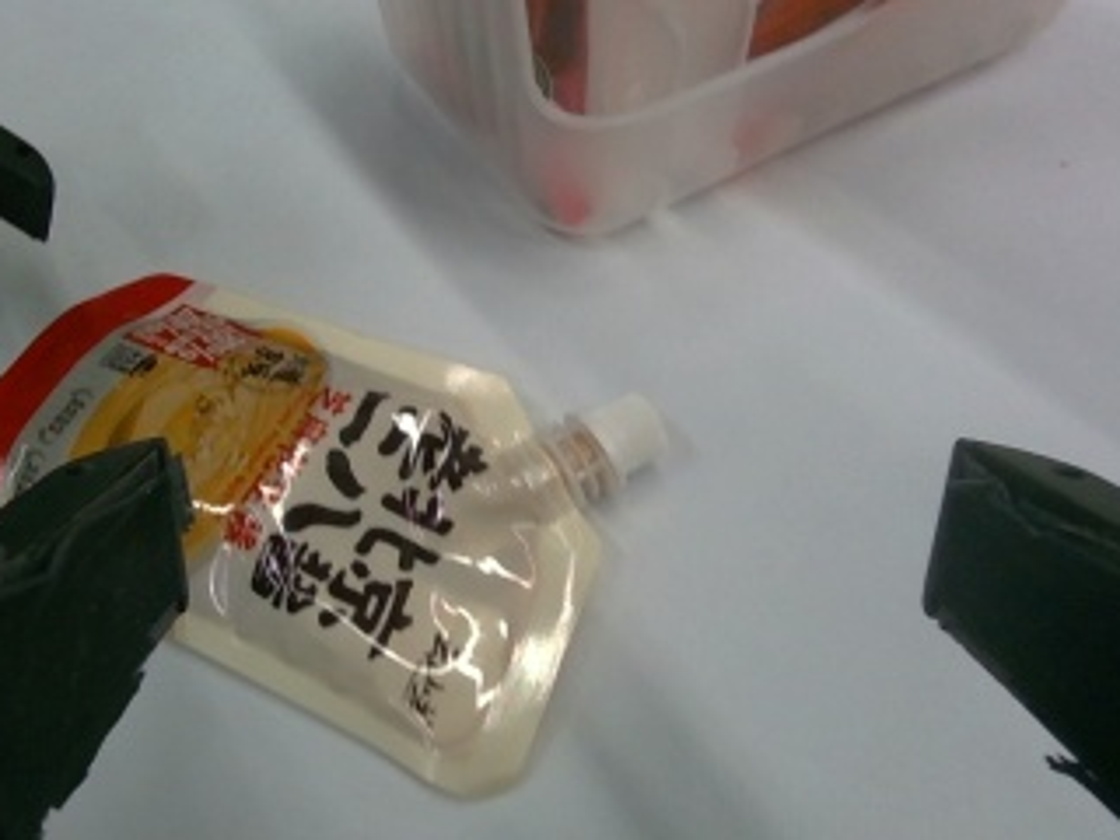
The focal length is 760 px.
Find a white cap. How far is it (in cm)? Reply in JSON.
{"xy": [628, 428], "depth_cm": 17.8}
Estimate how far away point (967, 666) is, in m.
0.162
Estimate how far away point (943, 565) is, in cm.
8.3
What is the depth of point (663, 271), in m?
0.225
